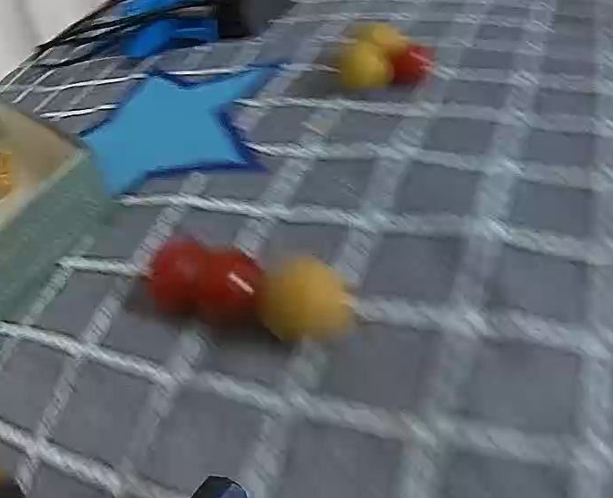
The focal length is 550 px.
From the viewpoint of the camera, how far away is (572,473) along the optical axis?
0.12 metres

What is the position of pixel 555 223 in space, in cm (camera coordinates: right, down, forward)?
(8.6, -1.0, 18.0)

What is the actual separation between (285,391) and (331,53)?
221 millimetres

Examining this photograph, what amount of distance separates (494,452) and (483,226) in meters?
0.09

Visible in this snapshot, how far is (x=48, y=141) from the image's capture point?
271mm

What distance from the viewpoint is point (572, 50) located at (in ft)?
0.89

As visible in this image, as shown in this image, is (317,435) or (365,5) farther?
(365,5)

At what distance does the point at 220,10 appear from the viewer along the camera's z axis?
35.4 centimetres

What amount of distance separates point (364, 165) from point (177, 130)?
0.375ft

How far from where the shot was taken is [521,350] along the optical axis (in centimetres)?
14.7

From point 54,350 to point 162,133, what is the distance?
135 mm

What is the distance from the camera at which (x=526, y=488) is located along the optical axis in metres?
0.12

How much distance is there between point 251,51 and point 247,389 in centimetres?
24.9

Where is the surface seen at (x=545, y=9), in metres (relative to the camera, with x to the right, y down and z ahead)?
(0.147, -0.166, 0.321)

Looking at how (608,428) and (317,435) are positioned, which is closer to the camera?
(608,428)

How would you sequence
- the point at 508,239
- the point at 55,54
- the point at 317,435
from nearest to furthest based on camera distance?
the point at 317,435, the point at 508,239, the point at 55,54

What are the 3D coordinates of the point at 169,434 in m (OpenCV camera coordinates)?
(-0.044, 0.053, 0.157)

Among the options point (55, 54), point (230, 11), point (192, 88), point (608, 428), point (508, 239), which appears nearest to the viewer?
point (608, 428)

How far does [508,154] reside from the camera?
0.21 m

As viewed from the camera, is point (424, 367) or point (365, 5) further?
point (365, 5)

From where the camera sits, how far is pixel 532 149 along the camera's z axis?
212mm

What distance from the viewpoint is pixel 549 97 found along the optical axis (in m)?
0.24
